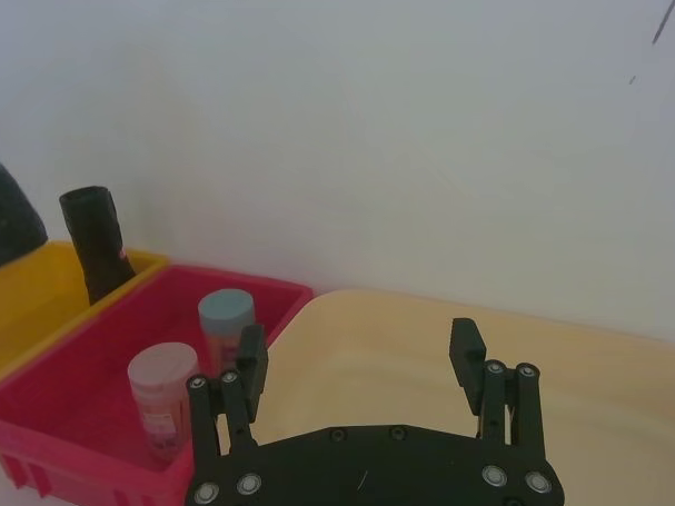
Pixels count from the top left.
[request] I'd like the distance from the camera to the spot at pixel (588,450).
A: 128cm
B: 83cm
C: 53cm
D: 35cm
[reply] D
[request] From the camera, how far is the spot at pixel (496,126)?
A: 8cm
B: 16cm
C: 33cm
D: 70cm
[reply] C
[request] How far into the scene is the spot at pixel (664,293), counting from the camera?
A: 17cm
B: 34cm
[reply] B
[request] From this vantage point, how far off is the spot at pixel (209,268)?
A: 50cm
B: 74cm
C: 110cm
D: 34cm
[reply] A
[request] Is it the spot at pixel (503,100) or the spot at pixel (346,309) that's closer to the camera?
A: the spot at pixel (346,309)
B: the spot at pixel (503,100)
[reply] B
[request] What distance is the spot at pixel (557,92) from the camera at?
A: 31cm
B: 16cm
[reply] A
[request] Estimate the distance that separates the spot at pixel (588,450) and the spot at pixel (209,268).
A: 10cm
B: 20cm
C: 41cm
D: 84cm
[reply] C
